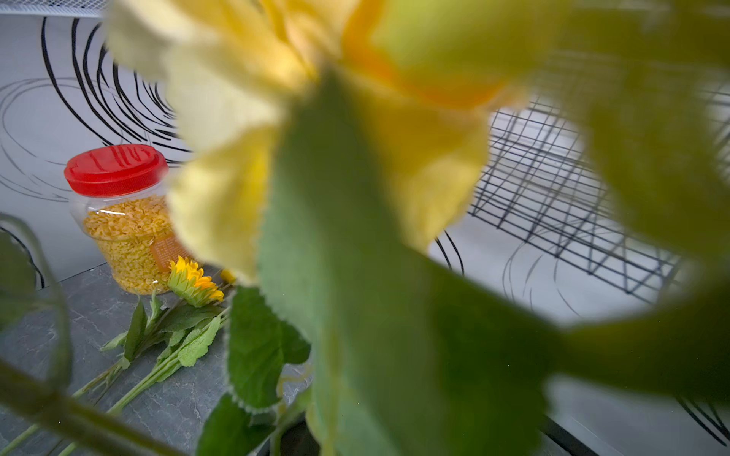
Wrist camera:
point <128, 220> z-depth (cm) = 35.3
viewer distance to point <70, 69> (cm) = 39.2
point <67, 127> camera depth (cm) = 41.4
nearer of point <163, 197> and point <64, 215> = point <163, 197>
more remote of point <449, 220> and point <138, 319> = point <138, 319>
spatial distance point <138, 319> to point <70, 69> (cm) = 37.8
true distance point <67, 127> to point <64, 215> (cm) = 14.7
